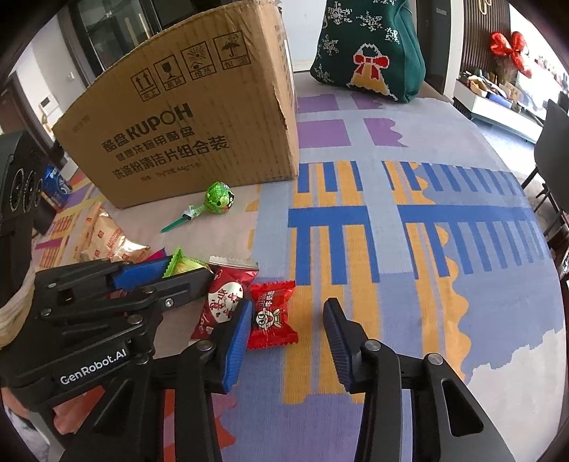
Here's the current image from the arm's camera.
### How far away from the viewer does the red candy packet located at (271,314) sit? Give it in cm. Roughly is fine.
Approximately 12 cm.

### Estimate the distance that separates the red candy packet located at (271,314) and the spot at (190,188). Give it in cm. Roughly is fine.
I get 14 cm.

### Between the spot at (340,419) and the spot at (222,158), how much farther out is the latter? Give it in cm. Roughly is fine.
7 cm more distance.

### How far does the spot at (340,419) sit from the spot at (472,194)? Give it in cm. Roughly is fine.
21 cm

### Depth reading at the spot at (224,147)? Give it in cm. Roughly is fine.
Estimated at 15 cm.

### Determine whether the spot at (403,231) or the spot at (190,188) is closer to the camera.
That would be the spot at (403,231).

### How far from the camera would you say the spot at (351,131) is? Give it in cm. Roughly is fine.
Its depth is about 21 cm.

